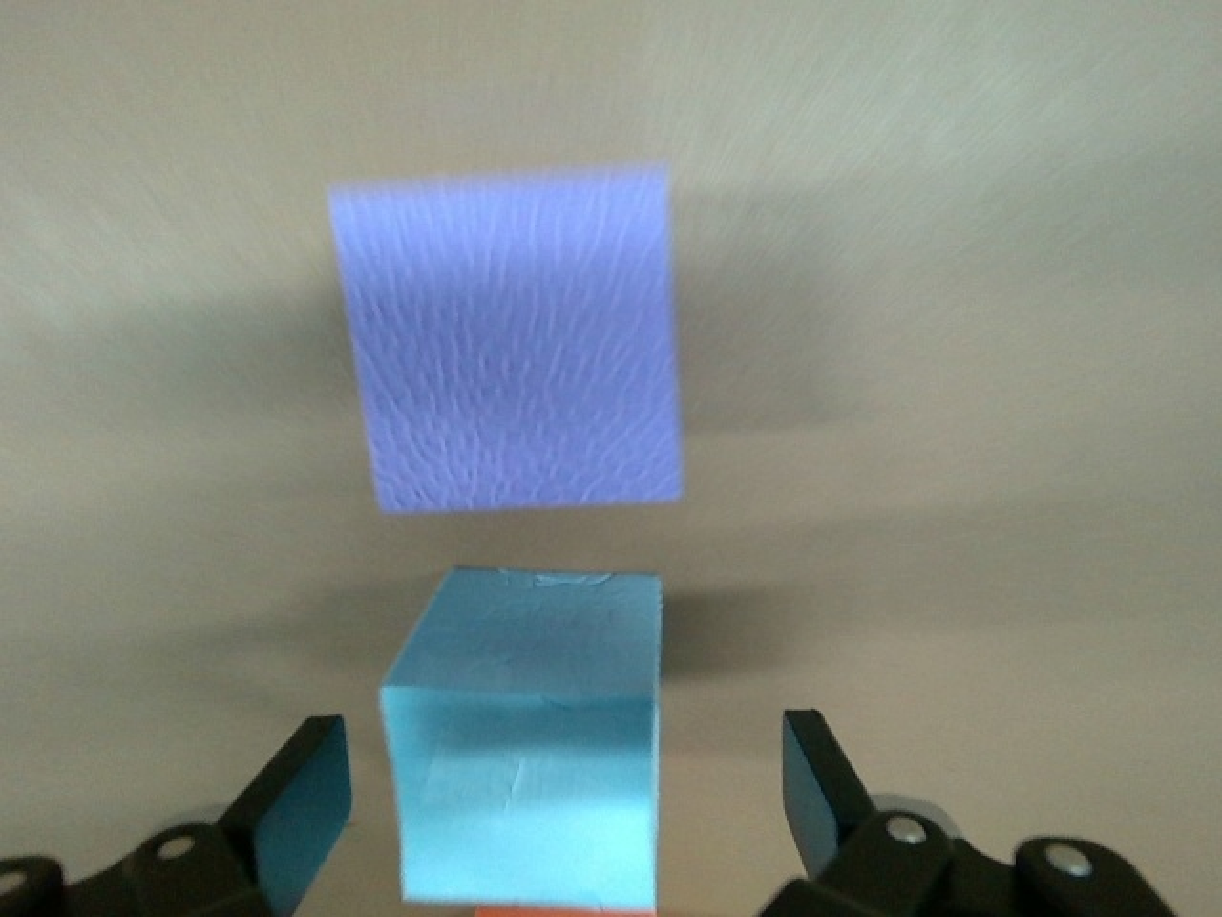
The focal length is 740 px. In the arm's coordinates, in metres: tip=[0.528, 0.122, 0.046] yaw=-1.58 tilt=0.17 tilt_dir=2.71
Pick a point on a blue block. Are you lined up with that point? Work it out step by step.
Blue block: pixel (520, 692)
Where the gripper would land: (567, 730)
Gap right in the image ≈ -0.008 m
Gap up in the image ≈ 0.016 m
Image right, in the arm's axes = (cos(yaw), sin(yaw)) = (cos(-1.58), sin(-1.58)) = (-0.009, -1.000)
Image up, in the arm's axes = (-sin(yaw), cos(yaw)) = (1.000, -0.009)
Move = gap right × image right + gap up × image up = -0.008 × (-0.009, -1.000) + 0.016 × (1.000, -0.009) = (0.016, 0.008) m
New position = tip + move = (0.528, 0.122) + (0.016, 0.008) = (0.544, 0.130) m
Distance to move = √(0.016² + 0.008²) = 0.018 m
Lined up (within 0.02 m)? 0.018 < 0.02, so yes
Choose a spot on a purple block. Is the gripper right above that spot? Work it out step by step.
Purple block: pixel (510, 319)
Where the gripper would land: (567, 730)
Gap right in the image ≈ -0.020 m
Gap up in the image ≈ 0.085 m
Image right, in the arm's axes = (cos(yaw), sin(yaw)) = (cos(-1.58), sin(-1.58)) = (-0.009, -1.000)
Image up, in the arm's axes = (-sin(yaw), cos(yaw)) = (1.000, -0.009)
Move = gap right × image right + gap up × image up = -0.020 × (-0.009, -1.000) + 0.085 × (1.000, -0.009) = (0.085, 0.019) m
New position = tip + move = (0.528, 0.122) + (0.085, 0.019) = (0.613, 0.141) m
Distance to move = √(0.085² + 0.019²) = 0.087 m
Lined up (within 0.02 m)? 0.087 ≥ 0.02, so no
